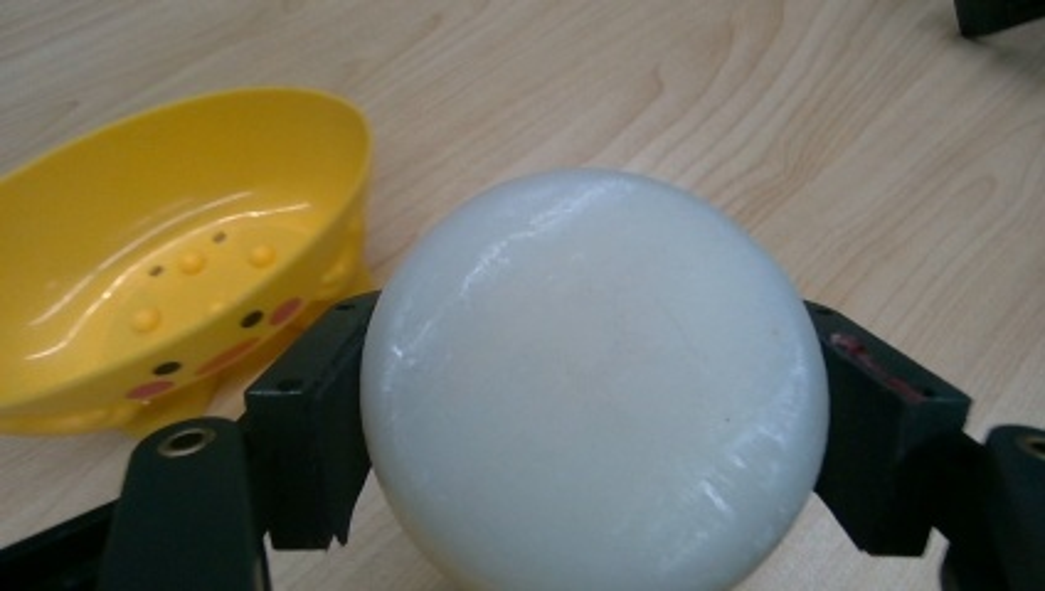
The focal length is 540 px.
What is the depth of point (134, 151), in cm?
15.3
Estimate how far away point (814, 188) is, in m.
0.209
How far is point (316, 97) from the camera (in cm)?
15.5
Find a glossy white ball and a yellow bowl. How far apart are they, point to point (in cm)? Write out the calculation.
Glossy white ball: at (597, 382), depth ≈ 5.9 cm
Yellow bowl: at (183, 222), depth ≈ 16.8 cm
Offset across the image ≈ 12.0 cm
Depth offset = 16.8 - 5.9 = 10.9 cm
Straight-line distance = √(offset across the image² + depth offset²) = √(12.0² + 10.9²) = 16.2 cm
